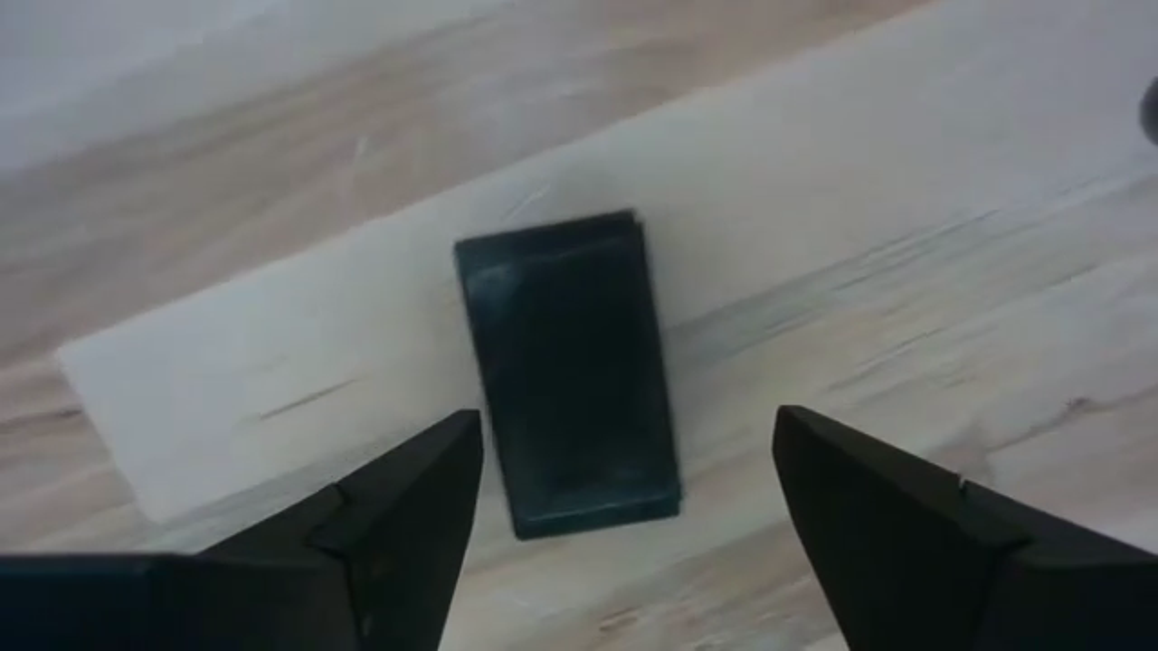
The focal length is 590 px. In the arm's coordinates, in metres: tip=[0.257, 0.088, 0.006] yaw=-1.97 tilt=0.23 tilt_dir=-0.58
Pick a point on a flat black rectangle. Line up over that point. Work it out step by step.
Flat black rectangle: pixel (570, 398)
Going straight down, the gripper lands at: (633, 425)
Error right in the picture ~ -0.012 m
Error up in the picture ~ 0.006 m
Picture right, in the arm's axes = (cos(yaw), sin(yaw)) = (cos(-1.97), sin(-1.97)) = (-0.389, -0.921)
Picture up, in the arm's axes = (-sin(yaw), cos(yaw)) = (0.921, -0.389)
Move = error right * picture right + error up * picture up = -0.012 * (-0.389, -0.921) + 0.006 * (0.921, -0.389) = (0.010, 0.009) m
Goal = tip + move = (0.257, 0.088) + (0.010, 0.009) = (0.267, 0.097) m
Length of the move = sqrt(0.010**2 + 0.009**2) = 0.013 m
Lined up before moving (within 0.02 m)? 0.013 < 0.02, so yes
